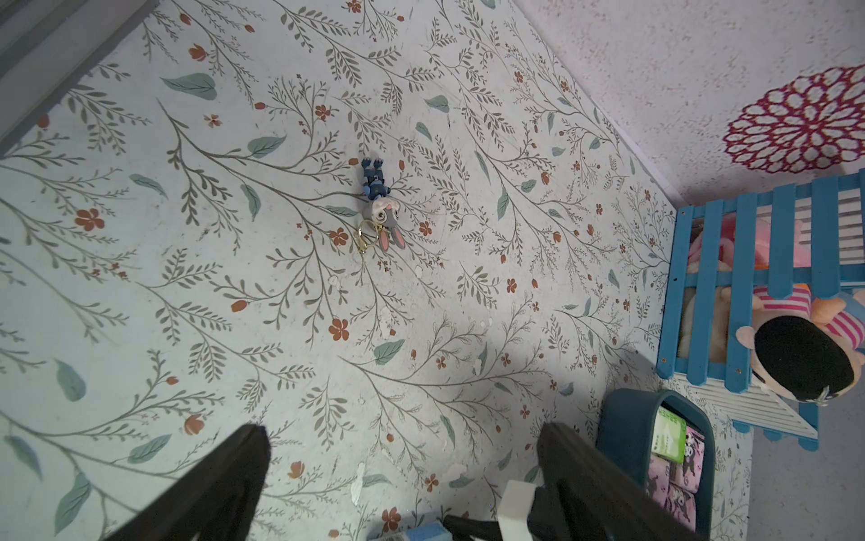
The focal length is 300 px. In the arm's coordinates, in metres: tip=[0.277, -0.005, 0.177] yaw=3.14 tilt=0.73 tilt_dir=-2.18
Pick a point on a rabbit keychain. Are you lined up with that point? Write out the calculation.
Rabbit keychain: at (381, 206)
Going straight down, the gripper lands at: (318, 357)
Offset right in the image ≈ 0.048 m
Offset up in the image ≈ 0.120 m
Image right, in the arm's axes = (cos(yaw), sin(yaw)) = (cos(3.14), sin(3.14)) = (-1.000, 0.002)
Image up, in the arm's axes = (-sin(yaw), cos(yaw)) = (-0.002, -1.000)
Move = offset right × image right + offset up × image up = 0.048 × (-1.000, 0.002) + 0.120 × (-0.002, -1.000) = (-0.048, -0.120) m
Goal = tip + move = (0.277, -0.005) + (-0.048, -0.120) = (0.229, -0.125) m
Length of the move = √((-0.048)² + (-0.120)²) = 0.129 m
Lined up (within 0.02 m)? 0.129 ≥ 0.02, so no
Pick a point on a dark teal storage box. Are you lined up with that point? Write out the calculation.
Dark teal storage box: at (622, 422)
Going straight down, the gripper lands at: (318, 357)
Offset right in the image ≈ 0.371 m
Offset up in the image ≈ -0.100 m
Image right, in the arm's axes = (cos(yaw), sin(yaw)) = (cos(3.14), sin(3.14)) = (-1.000, 0.002)
Image up, in the arm's axes = (-sin(yaw), cos(yaw)) = (-0.002, -1.000)
Move = offset right × image right + offset up × image up = 0.371 × (-1.000, 0.002) + (-0.100) × (-0.002, -1.000) = (-0.371, 0.101) m
Goal = tip + move = (0.277, -0.005) + (-0.371, 0.101) = (-0.094, 0.096) m
Length of the move = √((-0.371)² + 0.101²) = 0.385 m
Lined up (within 0.02 m)? 0.385 ≥ 0.02, so no
